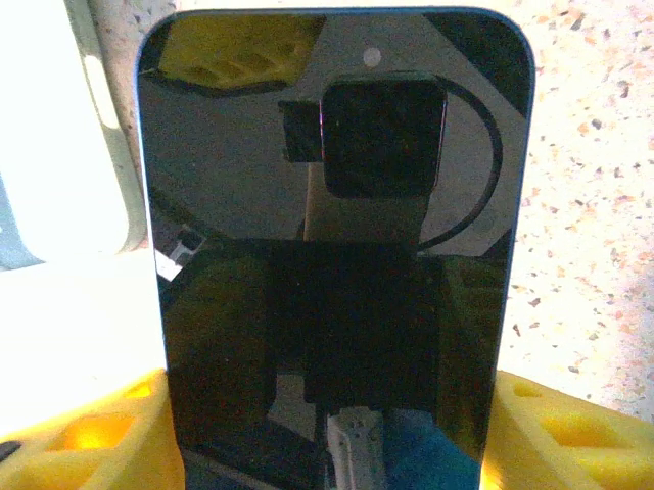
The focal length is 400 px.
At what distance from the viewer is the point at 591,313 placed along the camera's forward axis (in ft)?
0.388

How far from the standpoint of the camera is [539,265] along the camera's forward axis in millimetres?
119

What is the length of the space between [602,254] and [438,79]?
3.26 inches

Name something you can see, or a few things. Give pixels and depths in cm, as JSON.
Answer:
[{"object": "phone", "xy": [337, 255], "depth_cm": 7.8}]

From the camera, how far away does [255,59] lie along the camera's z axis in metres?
0.070

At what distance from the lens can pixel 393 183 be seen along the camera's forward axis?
0.240 feet

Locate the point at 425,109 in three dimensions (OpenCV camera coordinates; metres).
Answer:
(0.017, -0.024, 0.069)

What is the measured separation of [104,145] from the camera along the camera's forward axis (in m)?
0.127

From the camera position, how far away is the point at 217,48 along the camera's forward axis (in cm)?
7.0

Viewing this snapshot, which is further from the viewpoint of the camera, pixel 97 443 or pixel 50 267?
pixel 50 267

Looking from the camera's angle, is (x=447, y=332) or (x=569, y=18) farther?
(x=569, y=18)

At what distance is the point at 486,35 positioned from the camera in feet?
0.215

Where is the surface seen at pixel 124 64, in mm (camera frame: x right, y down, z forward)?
(-68, -62, 132)

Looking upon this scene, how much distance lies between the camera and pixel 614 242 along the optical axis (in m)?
0.114

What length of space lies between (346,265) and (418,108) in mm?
32

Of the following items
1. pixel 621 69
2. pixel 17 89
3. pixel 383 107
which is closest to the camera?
pixel 383 107

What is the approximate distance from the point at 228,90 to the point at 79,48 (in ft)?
0.286

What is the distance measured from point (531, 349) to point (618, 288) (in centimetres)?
3.0
